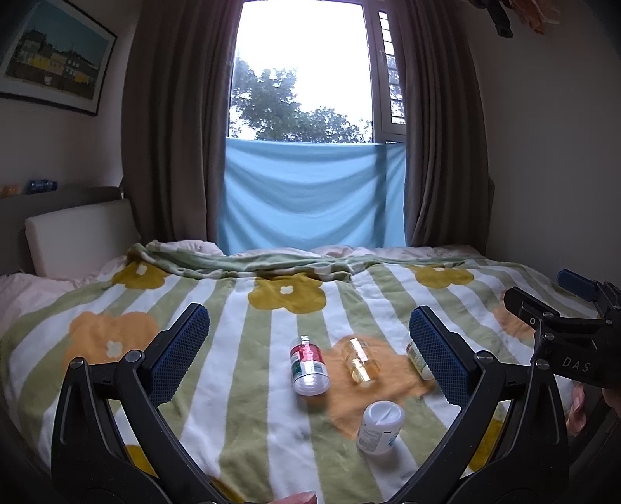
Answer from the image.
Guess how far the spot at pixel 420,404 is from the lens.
About 31.4 cm.

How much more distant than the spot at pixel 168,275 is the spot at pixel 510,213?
25.5 cm.

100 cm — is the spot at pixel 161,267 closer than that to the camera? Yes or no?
yes

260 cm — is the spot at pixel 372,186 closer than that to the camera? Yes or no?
yes

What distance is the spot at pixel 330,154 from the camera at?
125.4 cm or so.

